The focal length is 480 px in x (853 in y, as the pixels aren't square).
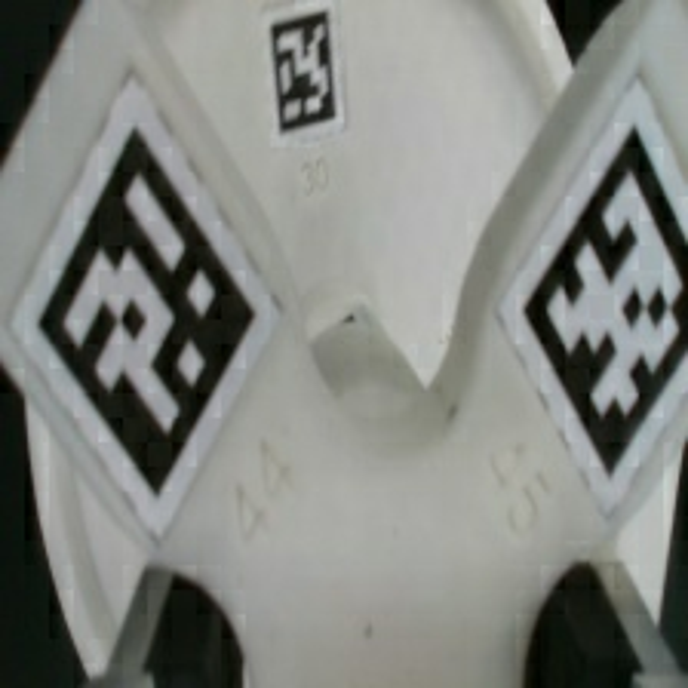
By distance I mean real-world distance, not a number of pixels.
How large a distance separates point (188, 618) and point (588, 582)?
5.1 cm

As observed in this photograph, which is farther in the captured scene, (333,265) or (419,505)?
(333,265)

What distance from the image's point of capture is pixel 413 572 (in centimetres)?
6.3

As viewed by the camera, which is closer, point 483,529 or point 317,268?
point 483,529

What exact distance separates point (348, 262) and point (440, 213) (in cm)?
3.5

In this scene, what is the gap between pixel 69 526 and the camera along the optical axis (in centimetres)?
16.6

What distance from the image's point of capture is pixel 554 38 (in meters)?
0.17

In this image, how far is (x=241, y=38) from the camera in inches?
6.49

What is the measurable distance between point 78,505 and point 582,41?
0.20 metres

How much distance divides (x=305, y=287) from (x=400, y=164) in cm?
4.2

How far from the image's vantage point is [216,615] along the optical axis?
6.1 centimetres

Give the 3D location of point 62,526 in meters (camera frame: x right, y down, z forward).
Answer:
(-0.096, 0.036, 0.164)

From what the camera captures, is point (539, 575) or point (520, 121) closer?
point (539, 575)

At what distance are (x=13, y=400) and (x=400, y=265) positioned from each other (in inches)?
5.47

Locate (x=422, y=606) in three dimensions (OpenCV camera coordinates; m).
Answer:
(0.010, 0.020, 0.064)

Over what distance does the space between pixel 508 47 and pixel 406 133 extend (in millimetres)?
39

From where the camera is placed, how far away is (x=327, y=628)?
6.3cm

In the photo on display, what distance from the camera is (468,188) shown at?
17.8 centimetres

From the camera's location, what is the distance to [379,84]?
171 mm

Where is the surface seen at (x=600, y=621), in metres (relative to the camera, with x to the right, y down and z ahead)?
(0.032, 0.020, 0.061)

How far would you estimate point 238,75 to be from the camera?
6.53 inches
